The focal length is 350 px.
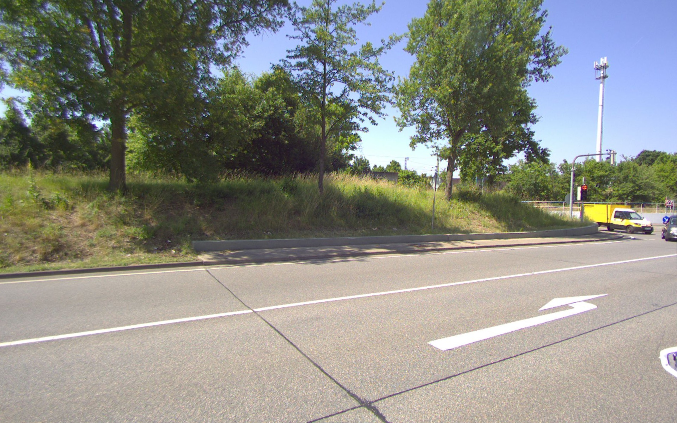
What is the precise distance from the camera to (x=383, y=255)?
10.9 meters

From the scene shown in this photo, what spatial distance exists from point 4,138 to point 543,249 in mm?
54846

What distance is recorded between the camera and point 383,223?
1595 centimetres

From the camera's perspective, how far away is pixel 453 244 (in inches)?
542

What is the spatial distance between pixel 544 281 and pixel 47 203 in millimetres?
14573

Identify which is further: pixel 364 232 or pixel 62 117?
pixel 364 232

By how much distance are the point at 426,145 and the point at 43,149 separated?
46733 mm

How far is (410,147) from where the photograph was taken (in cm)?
2473

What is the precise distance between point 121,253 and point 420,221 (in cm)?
1297

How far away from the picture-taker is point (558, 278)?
7.99m

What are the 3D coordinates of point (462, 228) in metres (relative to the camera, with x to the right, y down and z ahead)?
(6.15, 0.72, 17.62)

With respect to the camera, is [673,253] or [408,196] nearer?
[673,253]

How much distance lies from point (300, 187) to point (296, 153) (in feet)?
29.4

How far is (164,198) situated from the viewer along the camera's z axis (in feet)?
43.4

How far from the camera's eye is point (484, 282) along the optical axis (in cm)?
728

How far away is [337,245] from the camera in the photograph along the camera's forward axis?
1188cm

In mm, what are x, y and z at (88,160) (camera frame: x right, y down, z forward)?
(-31764, -6429, 43707)

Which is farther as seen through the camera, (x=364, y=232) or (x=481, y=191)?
(x=481, y=191)

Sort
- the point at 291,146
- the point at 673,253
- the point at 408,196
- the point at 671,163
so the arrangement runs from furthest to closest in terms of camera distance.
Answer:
the point at 671,163 → the point at 291,146 → the point at 408,196 → the point at 673,253

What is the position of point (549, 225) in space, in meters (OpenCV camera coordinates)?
(13.03, 0.70, 21.66)

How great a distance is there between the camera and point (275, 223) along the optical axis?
530 inches

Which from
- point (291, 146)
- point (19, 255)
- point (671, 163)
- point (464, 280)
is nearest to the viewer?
point (464, 280)

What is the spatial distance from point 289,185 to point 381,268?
8758mm
